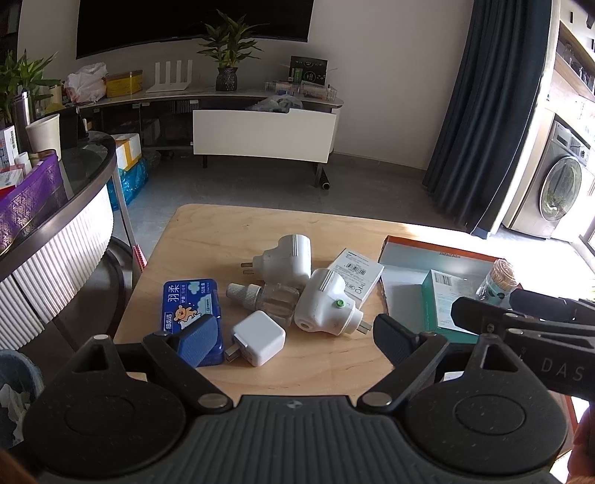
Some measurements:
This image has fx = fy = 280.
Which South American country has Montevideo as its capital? Uruguay
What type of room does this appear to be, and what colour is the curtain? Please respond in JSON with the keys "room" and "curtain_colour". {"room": "living room", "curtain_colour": "dark blue"}
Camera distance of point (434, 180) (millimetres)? 1455
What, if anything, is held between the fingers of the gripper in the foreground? Nothing is firmly held
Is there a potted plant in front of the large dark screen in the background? Yes, a potted plant stands in front of the screen.
